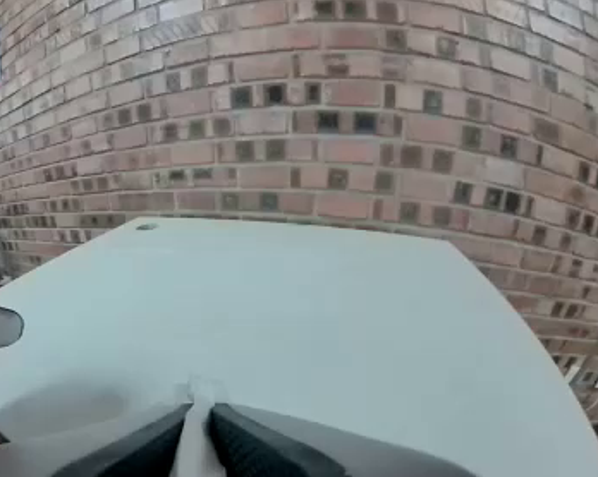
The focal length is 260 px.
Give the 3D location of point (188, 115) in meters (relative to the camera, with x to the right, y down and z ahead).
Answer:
(-0.248, -0.309, 0.571)

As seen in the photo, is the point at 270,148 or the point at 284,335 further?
the point at 270,148

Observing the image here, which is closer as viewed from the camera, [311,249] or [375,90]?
[311,249]

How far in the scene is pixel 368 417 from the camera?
17.8 cm

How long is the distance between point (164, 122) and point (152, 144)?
0.225 feet

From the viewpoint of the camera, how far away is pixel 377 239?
57.6cm

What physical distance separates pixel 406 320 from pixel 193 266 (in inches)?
12.00

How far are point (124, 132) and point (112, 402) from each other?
69.8 centimetres

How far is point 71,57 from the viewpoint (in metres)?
0.50

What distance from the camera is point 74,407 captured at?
122mm

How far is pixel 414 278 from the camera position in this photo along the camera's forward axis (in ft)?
1.36

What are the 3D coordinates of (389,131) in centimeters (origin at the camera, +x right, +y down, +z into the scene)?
(19.8, -22.6, 56.7)

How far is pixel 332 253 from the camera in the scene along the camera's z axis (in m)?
0.48

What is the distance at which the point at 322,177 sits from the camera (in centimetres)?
60.7

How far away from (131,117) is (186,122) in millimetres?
168

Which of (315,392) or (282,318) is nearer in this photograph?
(315,392)

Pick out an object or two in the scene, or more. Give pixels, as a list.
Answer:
- tissue (198, 458)

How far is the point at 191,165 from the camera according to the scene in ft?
2.00
